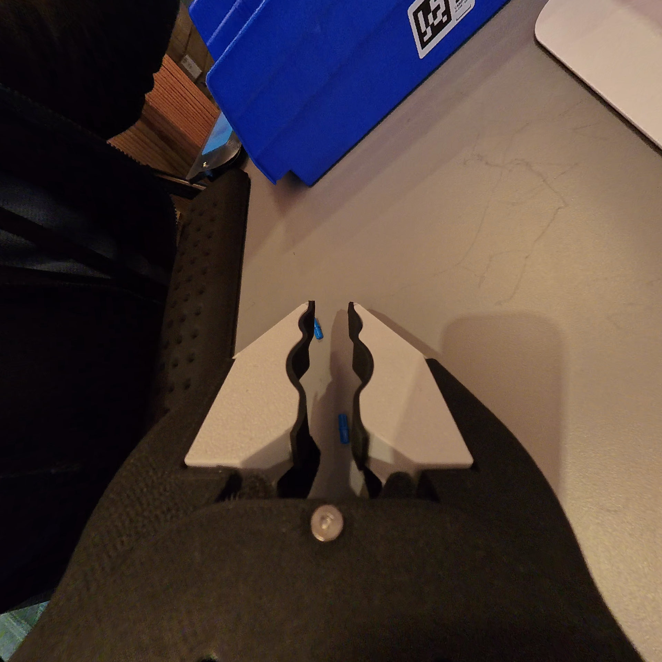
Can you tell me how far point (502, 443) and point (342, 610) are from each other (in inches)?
1.99

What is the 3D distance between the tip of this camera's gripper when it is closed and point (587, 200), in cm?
12.7

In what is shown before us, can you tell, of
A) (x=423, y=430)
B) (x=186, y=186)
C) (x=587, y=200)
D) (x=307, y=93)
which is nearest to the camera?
(x=423, y=430)

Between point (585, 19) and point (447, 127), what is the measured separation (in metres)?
0.077

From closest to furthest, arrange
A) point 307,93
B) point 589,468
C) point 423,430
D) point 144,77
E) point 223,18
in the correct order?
point 423,430
point 589,468
point 307,93
point 223,18
point 144,77

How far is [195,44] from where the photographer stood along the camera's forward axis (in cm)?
306.6

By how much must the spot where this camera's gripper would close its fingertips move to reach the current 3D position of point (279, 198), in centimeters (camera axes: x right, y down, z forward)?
(-5.1, -11.4, 11.8)

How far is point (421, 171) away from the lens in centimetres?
18.4

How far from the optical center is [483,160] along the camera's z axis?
16.2cm

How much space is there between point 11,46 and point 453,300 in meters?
0.424

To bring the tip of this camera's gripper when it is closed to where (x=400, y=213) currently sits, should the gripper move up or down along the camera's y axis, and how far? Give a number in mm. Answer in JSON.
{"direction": "up", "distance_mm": 62}

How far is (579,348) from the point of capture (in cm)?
11.3

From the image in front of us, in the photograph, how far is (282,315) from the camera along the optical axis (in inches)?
8.54

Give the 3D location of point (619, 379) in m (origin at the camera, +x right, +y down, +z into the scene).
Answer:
(0.108, 0.018, 0.104)

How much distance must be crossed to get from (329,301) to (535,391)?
0.126m

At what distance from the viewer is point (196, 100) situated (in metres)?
0.562

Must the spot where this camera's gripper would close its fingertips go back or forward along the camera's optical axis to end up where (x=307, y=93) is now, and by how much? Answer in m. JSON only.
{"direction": "forward", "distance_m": 0.030}

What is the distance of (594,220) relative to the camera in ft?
0.403

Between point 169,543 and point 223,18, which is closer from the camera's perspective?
point 169,543

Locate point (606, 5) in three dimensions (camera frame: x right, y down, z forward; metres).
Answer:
(0.144, -0.170, 0.145)

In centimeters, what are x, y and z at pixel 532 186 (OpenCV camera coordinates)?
(10.3, -7.4, 14.2)

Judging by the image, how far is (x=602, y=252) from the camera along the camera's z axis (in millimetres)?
118

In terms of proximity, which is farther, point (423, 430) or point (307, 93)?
point (307, 93)

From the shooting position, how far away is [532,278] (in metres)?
0.130

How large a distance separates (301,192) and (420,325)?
17.5 centimetres

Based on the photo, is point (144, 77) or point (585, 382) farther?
point (144, 77)
